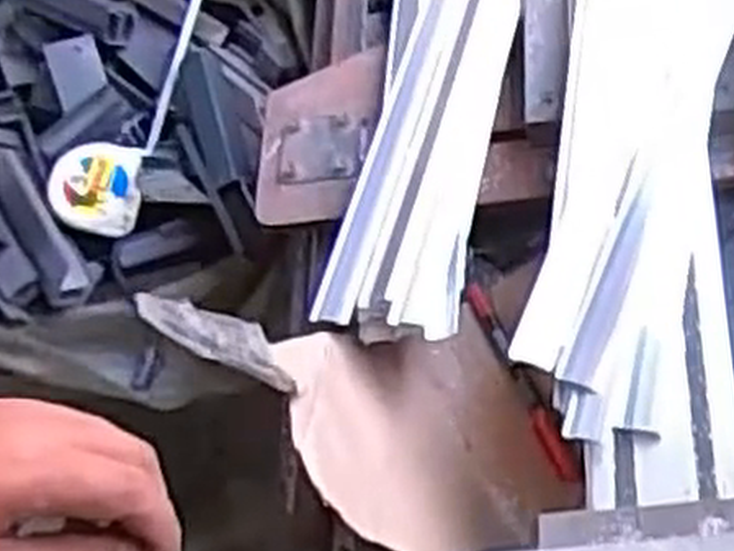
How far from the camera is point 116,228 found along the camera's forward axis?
0.923 m

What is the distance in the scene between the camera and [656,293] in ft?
1.976

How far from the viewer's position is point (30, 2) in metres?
1.010

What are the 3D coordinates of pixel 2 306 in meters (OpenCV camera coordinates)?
(-0.251, 0.018, 0.912)

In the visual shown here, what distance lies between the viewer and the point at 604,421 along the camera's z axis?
575 millimetres

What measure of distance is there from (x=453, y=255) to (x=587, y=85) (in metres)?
0.131

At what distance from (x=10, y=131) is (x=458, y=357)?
466 mm

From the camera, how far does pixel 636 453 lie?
1.868 feet

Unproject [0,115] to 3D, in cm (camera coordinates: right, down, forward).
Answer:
(-28.2, -13.2, 99.6)

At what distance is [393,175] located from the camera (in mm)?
714

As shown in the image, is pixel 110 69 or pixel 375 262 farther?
pixel 110 69

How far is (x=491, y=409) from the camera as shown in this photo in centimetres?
68.3

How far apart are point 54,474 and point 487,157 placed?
13.11 inches

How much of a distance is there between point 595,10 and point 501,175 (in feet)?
0.400

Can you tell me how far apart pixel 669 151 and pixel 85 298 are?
0.466 m

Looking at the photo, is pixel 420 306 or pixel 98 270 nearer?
pixel 420 306

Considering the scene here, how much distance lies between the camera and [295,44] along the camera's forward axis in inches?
37.30

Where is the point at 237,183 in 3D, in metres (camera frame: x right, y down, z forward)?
(-0.090, -0.069, 0.879)

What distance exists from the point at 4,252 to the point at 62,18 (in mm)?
206

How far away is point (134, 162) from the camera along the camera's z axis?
0.924 m
